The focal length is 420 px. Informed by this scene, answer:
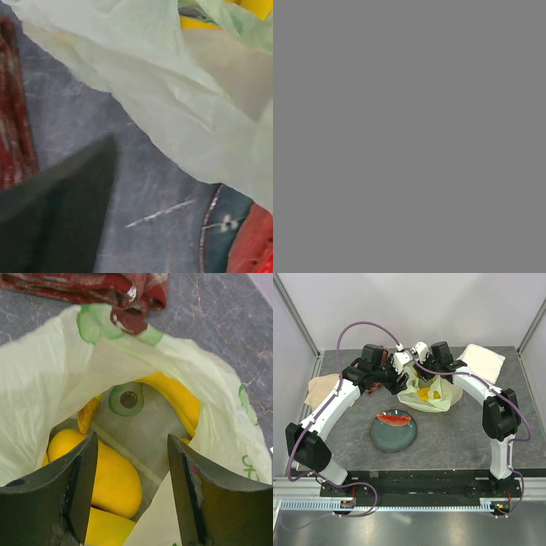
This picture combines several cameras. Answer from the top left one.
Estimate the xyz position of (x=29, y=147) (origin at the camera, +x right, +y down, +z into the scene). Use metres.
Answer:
(-0.096, 0.009, 0.412)

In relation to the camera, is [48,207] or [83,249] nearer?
[48,207]

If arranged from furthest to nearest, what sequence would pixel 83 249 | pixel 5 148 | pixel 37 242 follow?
pixel 5 148, pixel 83 249, pixel 37 242

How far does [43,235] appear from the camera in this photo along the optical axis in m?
0.097

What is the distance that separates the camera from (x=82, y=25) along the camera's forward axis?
0.664 ft

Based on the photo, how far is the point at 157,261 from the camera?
1.280 ft

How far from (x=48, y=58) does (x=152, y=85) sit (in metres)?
0.235

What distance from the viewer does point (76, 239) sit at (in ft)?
0.385

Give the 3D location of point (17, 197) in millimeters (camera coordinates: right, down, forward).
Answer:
(-25, 13, 98)

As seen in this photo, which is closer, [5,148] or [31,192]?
[31,192]

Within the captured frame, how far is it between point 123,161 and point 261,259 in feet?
0.504

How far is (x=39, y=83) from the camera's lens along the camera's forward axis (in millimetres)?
415

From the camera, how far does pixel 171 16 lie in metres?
0.188

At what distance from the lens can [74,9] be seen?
205 mm

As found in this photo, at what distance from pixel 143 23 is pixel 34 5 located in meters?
0.062

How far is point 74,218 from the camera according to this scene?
0.115m

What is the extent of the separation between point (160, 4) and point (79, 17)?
40 mm

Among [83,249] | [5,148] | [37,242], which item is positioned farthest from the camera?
[5,148]

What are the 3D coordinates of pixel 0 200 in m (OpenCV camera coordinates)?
(-0.028, 0.013, 0.098)

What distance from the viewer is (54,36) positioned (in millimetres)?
242

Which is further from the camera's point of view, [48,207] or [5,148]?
[5,148]

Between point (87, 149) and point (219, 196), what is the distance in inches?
9.31

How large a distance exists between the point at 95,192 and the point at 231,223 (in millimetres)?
246
